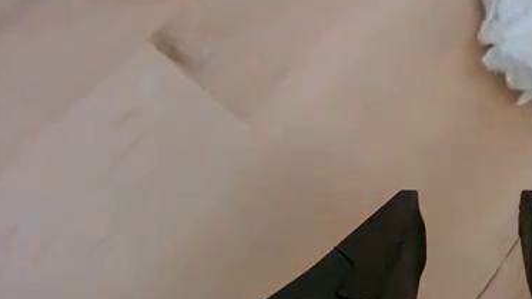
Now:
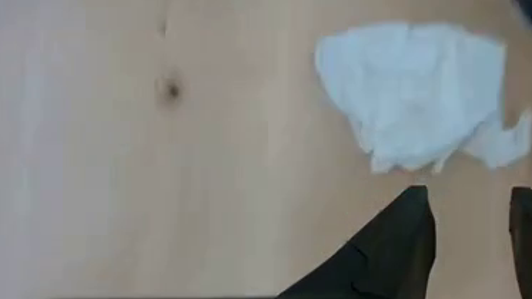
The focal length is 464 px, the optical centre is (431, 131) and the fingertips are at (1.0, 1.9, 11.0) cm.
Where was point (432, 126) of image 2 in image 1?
out of view
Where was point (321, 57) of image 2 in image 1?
out of view
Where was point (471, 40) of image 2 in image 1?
out of view
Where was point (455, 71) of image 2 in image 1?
out of view
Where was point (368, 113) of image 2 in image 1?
[512, 14]
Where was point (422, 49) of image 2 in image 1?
out of view
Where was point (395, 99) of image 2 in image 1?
out of view
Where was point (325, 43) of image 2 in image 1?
out of view
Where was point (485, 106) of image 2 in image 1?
out of view
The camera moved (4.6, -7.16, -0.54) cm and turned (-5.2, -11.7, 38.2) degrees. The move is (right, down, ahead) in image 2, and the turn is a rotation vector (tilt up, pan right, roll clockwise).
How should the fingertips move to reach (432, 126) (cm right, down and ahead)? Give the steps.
In image 1: out of view, so can't triangulate
Depth ≈ 15.6 cm
Right of the camera = (x - centre x) × depth / focal length = (432 - 431) × 15.6 / 464 = 0.0 cm
Down from the camera = (y - centre y) × depth / focal length = (126 - 131) × 15.6 / 464 = -0.2 cm
From the fingertips = (right, down, depth) - fingertips = (0.0, -0.2, 15.6) - (1.0, 1.9, 11.0) = (-1.0, -2.1, 4.6) cm
Is that point where the fingertips would close? no
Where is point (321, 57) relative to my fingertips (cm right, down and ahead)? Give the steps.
In image 1: out of view, so can't triangulate
Depth ≈ 17.2 cm
Right of the camera = (x - centre x) × depth / focal length = (321 - 431) × 17.2 / 464 = -4.1 cm
Down from the camera = (y - centre y) × depth / focal length = (57 - 131) × 17.2 / 464 = -2.7 cm
From the fingertips = (right, down, depth) - fingertips = (-4.1, -2.7, 17.2) - (1.0, 1.9, 11.0) = (-5.1, -4.6, 6.2) cm
Is that point where the fingertips would close? no
